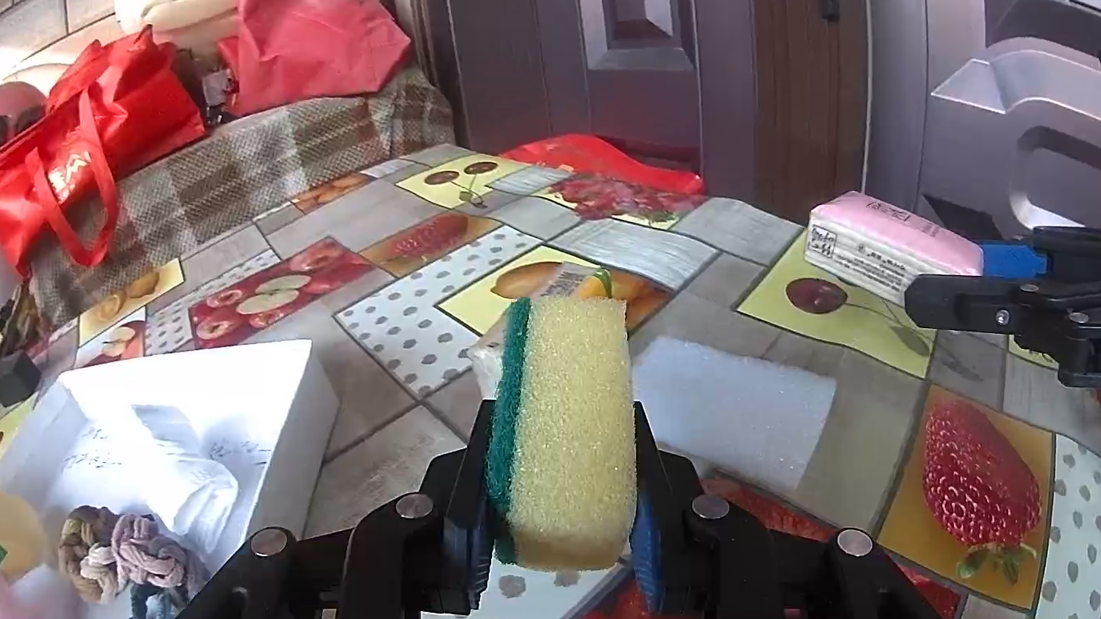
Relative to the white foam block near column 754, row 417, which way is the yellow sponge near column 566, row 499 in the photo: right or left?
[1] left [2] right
[1] left
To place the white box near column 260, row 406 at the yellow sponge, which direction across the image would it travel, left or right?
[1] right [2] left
[1] right
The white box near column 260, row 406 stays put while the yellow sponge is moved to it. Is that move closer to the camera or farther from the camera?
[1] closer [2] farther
[2] farther
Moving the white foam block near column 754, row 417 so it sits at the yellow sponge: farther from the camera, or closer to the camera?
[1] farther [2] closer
[2] closer
